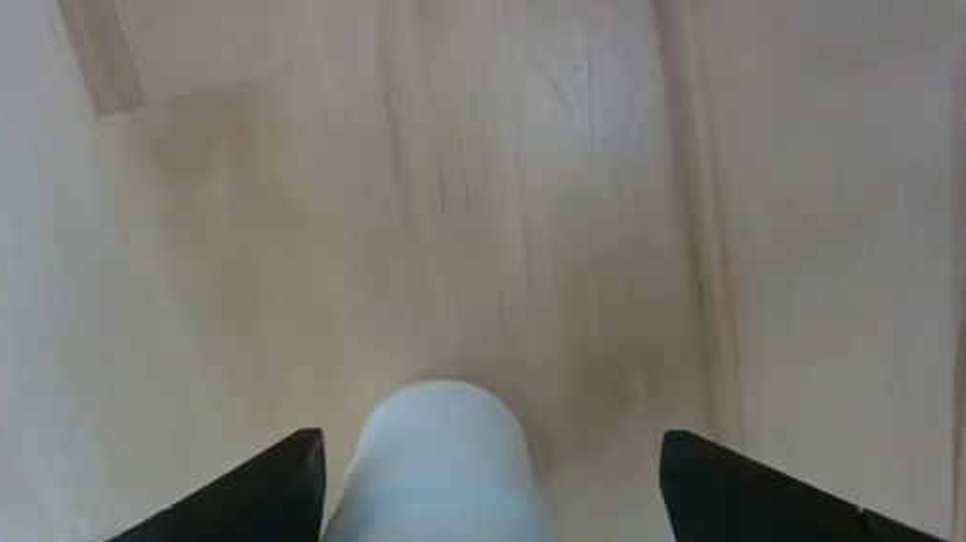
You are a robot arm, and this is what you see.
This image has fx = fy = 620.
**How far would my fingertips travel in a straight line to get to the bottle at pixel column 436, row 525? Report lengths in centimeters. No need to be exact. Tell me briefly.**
Roughly 3 centimeters.

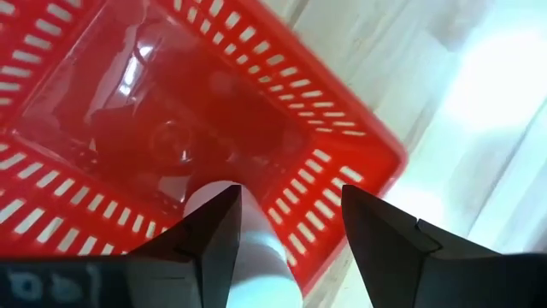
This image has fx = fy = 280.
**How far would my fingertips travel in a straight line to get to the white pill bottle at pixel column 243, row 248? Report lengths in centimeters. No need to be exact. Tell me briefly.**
Roughly 3 centimeters.

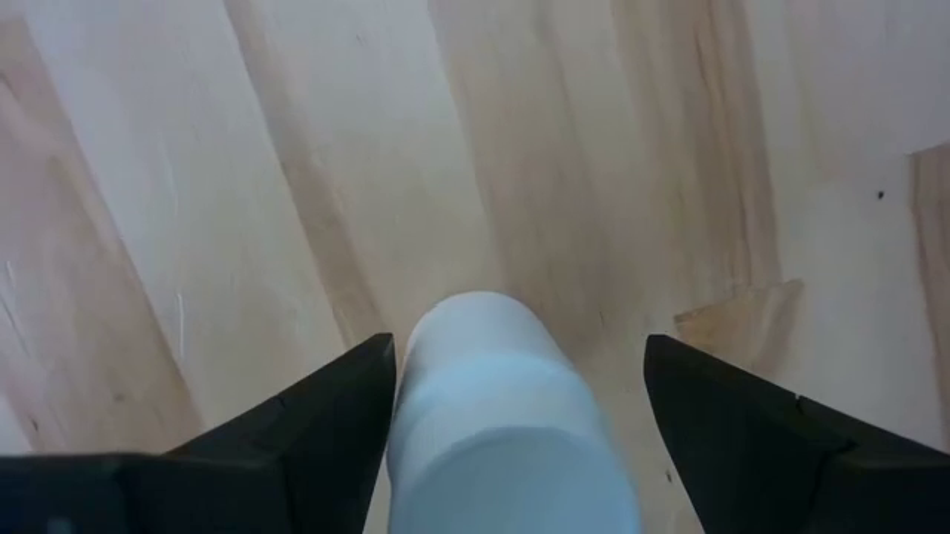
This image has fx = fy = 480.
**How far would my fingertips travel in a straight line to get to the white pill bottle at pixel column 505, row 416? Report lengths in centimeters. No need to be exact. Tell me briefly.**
Roughly 5 centimeters.

